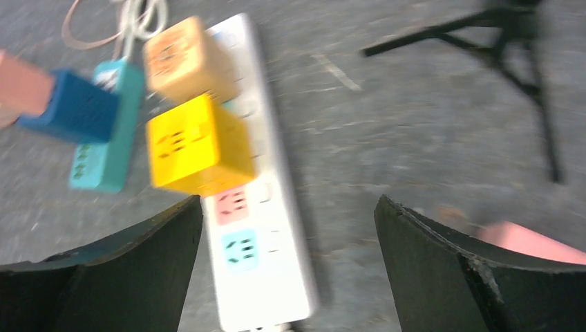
### Which vertical edge of the frame is the closest one to the navy block at column 78, row 117, left or right?
Left

### If you widened the canvas to add room next to the black tripod at column 511, row 15 on the side away from the socket strip at column 263, row 277, which edge would you extend, right or left?
Right

### In the camera's view, which way would the navy block at column 78, row 117 need to slide to line up with the socket strip at column 263, row 277: left or right?
Right

### If the image were rotated by two quarter turns, would the black tripod at column 511, row 15 sit on the left or right?
Left

### In the OpenGL convention, where the camera looks down the negative z axis, which object has a z value nearer to zero, the navy block at column 78, row 117 or the black tripod at column 511, row 15?
The black tripod

### Which half of the frame is the worse place to drop a tool that must not touch the yellow cube plug at column 200, row 150, right or left?
Left

